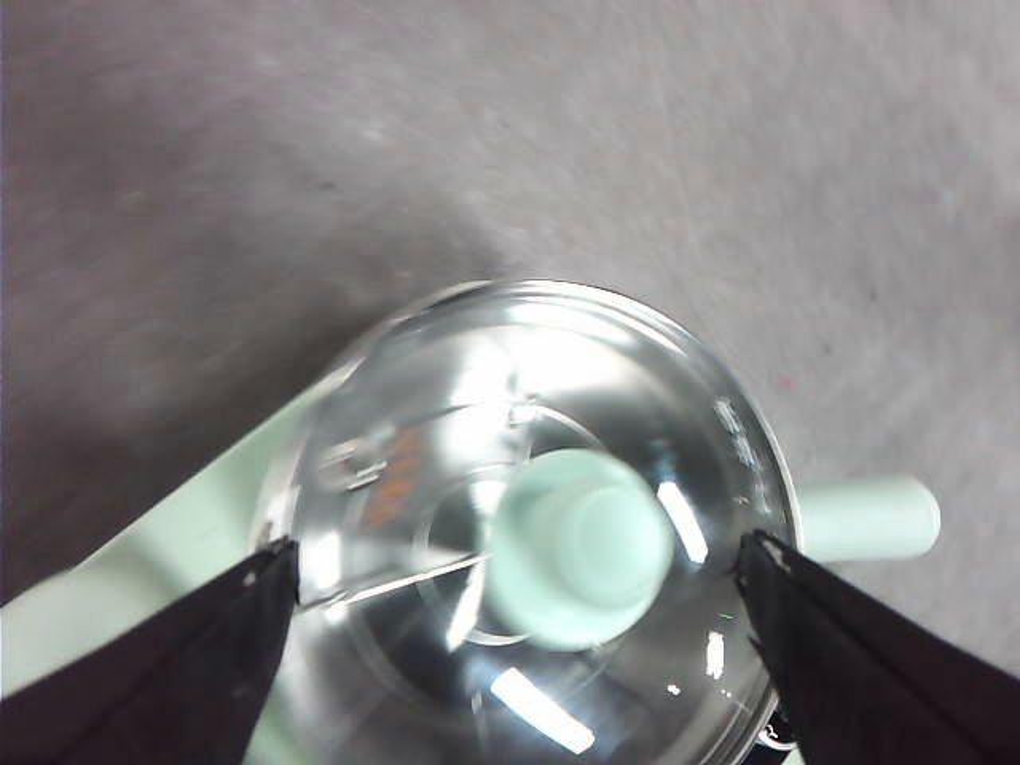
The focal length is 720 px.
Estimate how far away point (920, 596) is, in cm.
40.2
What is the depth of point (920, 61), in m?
0.500
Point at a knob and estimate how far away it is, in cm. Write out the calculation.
Pixel: (577, 547)
Edge pixels: (534, 641), (620, 461)
Apparent size = sqrt((620 - 534)^2 + (641 - 461)^2) = 199 px
Real size ≈ 5.0 cm
Depth = focal length * real size / apparent size = 720 * 5.0 / 199 = 18.1 cm
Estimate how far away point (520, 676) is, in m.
0.217
